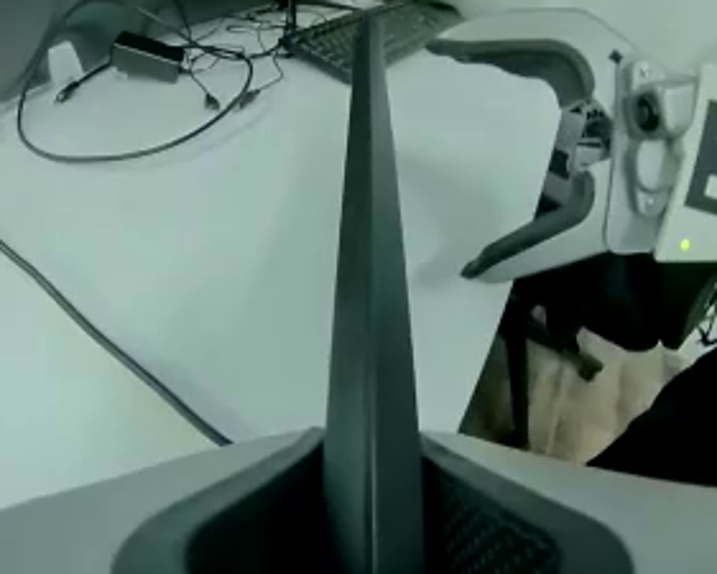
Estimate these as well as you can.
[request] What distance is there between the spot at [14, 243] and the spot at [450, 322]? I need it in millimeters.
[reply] 359 mm
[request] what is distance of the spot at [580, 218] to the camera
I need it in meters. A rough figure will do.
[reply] 0.19 m
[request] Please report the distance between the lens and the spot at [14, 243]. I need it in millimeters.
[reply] 255 mm
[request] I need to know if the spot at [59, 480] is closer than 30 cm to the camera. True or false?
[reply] True
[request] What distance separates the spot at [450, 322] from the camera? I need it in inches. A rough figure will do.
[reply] 11 in
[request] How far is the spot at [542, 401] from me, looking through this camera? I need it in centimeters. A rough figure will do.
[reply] 111 cm
